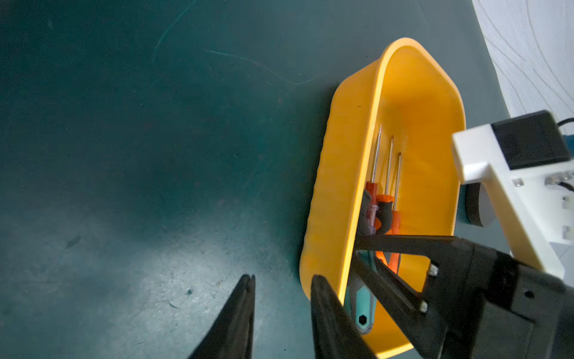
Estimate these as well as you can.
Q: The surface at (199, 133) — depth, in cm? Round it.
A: 14cm
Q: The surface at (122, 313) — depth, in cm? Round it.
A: 12cm
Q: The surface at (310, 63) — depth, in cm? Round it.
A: 19cm
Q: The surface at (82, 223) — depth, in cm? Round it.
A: 11cm
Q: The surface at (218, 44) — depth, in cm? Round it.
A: 15cm
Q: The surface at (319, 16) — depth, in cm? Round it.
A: 19cm
